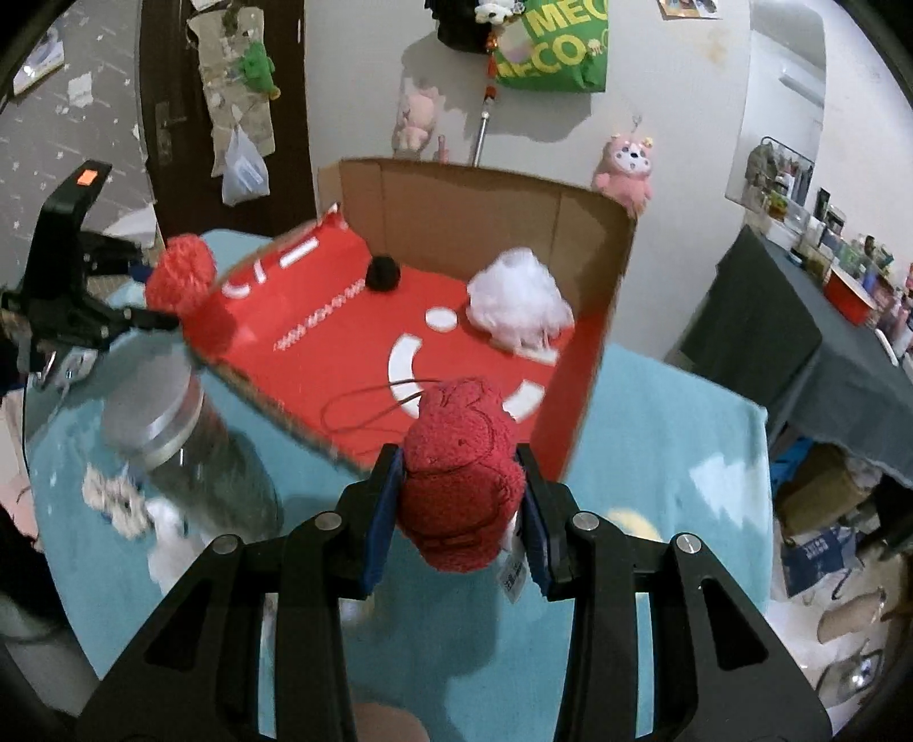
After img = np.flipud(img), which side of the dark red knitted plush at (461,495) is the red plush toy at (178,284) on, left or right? Left
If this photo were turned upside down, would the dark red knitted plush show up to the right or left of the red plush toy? Left
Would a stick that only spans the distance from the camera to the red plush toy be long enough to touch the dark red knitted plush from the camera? Yes
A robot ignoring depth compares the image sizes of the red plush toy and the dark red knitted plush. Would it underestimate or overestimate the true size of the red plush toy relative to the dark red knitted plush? Underestimate
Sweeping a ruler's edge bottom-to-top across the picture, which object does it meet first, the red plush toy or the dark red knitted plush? The dark red knitted plush
